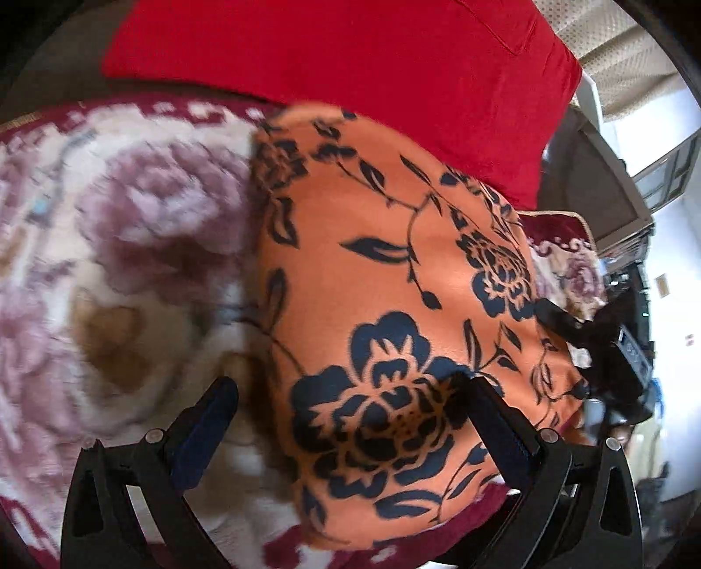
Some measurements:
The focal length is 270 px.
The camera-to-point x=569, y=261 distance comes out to 47.0 centimeters.
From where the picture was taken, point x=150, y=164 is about 12.5 centimeters away.
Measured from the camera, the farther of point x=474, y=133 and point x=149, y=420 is point x=474, y=133.
